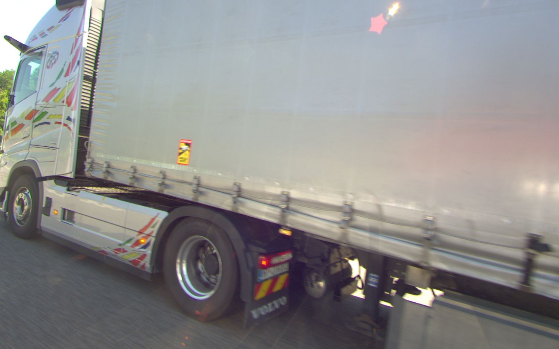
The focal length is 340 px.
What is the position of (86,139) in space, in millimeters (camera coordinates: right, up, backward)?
(-2524, 437, -4466)

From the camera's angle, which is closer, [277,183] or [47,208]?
[277,183]

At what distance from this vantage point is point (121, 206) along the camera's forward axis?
3.98m

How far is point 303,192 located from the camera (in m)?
2.67

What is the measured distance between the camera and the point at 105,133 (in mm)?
4267

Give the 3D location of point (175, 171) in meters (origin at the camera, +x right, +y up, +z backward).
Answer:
(-1.10, 0.03, -3.59)

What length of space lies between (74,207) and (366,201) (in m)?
3.98

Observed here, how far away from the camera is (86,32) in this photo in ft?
15.6

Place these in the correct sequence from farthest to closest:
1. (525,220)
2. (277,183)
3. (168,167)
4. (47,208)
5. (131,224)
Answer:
(47,208) → (131,224) → (168,167) → (277,183) → (525,220)

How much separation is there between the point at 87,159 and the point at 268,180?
9.44 feet

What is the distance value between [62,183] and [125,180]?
132 centimetres

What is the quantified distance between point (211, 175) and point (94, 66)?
2.64 metres

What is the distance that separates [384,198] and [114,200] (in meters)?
3.30

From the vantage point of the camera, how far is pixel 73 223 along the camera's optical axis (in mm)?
4459

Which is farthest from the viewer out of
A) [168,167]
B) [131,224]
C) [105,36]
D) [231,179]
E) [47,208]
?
[47,208]

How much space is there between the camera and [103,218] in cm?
408

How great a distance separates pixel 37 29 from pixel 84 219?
2.76 m

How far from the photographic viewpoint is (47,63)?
207 inches

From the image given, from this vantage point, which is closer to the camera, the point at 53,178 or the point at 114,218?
the point at 114,218

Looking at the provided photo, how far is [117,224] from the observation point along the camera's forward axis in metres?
3.94

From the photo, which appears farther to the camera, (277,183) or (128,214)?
(128,214)

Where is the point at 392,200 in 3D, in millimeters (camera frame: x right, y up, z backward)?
(748, -165, -2223)

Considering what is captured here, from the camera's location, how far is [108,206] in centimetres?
408
